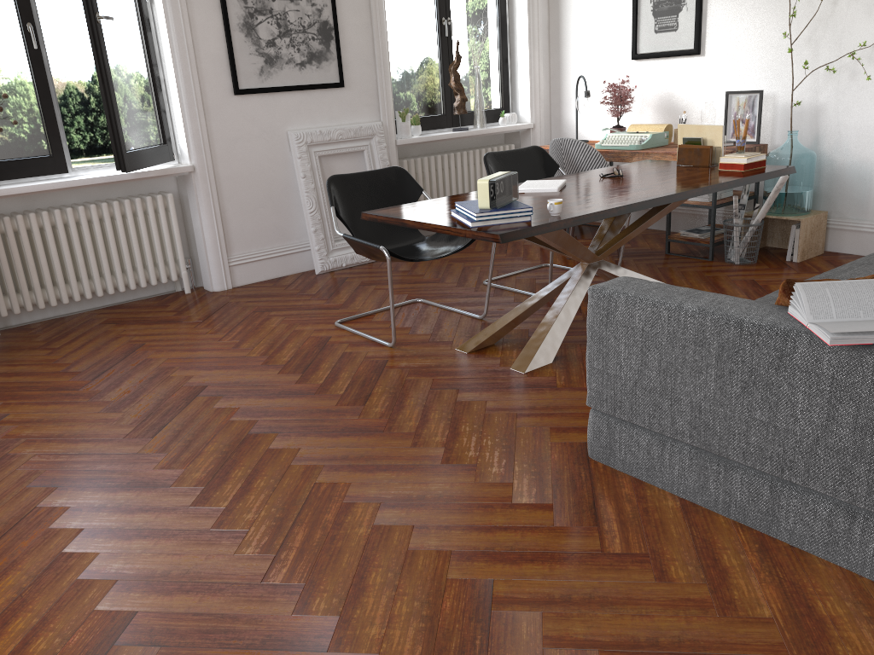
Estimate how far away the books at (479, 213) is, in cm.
328.9
